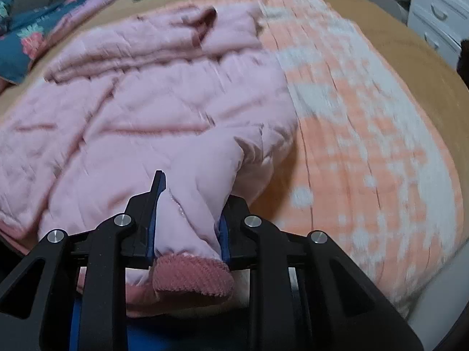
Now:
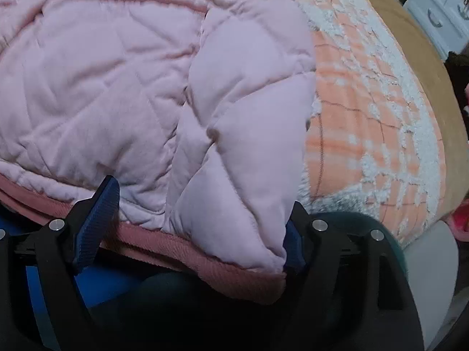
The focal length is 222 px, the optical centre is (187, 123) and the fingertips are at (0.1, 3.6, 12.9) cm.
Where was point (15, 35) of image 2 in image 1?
[66, 161]
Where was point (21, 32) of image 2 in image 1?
[71, 159]
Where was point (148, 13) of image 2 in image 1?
[165, 147]
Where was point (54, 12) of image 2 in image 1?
[94, 142]
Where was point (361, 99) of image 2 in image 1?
[355, 176]
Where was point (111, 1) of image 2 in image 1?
[137, 135]
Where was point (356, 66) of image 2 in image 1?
[354, 139]
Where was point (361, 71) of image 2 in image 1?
[360, 141]
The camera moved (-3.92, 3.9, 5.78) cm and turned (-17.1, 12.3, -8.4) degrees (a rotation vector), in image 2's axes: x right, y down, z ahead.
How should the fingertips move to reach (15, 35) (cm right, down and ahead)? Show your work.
Match in image 1: (66, 161)
Lens distortion: too large to triangulate
Depth by eye ≈ 15.8 cm
Right of the camera ≈ -17.1 cm
Down from the camera ≈ -8.8 cm
Offset = (right, down, depth) − fingertips = (-17.1, -8.8, 15.8) − (0.1, 3.6, 12.9) = (-17.2, -12.4, 2.9) cm
Between the fingers? no
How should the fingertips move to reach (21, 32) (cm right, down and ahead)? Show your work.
Match in image 1: (71, 159)
Lens distortion: too large to triangulate
Depth by eye ≈ 16.0 cm
Right of the camera ≈ -16.4 cm
Down from the camera ≈ -9.0 cm
Offset = (right, down, depth) − fingertips = (-16.4, -9.0, 16.0) − (0.1, 3.6, 12.9) = (-16.5, -12.6, 3.1) cm
Between the fingers? no
